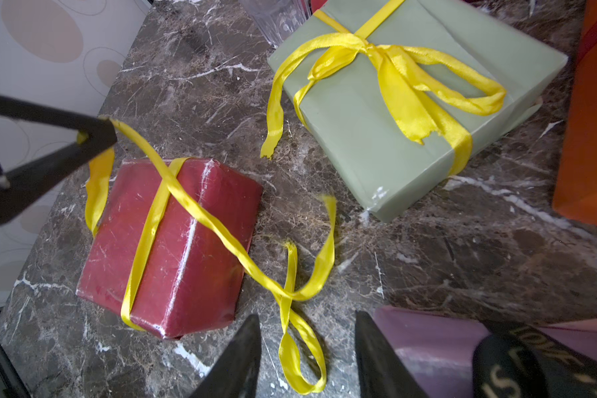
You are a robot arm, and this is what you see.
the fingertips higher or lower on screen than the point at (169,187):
lower
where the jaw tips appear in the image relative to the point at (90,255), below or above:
below
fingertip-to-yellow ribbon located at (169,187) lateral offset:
left by 0.11 m
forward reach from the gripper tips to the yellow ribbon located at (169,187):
0.10 m
